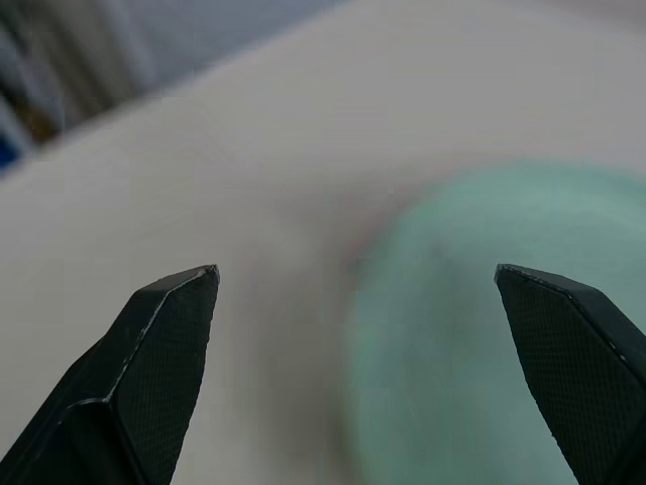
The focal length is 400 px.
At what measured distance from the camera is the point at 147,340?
0.213 ft

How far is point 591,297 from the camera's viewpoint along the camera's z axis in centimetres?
7.4

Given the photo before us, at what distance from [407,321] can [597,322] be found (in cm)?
8.6

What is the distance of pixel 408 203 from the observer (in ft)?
0.628

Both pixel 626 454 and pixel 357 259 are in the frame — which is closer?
pixel 626 454

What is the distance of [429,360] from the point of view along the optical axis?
0.459 ft

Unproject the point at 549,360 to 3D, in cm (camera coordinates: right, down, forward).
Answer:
(4.6, 2.3, 8.0)

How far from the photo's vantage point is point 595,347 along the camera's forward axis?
66 millimetres

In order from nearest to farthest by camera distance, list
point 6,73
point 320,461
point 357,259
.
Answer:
point 320,461, point 357,259, point 6,73

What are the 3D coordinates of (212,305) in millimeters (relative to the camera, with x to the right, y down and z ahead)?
(-28, 15, 99)

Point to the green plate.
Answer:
[485, 334]

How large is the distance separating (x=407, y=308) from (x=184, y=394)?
3.78 inches

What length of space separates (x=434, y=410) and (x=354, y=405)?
0.086 ft

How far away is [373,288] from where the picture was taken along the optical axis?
0.524 feet

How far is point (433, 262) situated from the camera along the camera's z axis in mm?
168

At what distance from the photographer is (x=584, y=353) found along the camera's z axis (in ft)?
0.226

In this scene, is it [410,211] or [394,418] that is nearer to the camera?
[394,418]
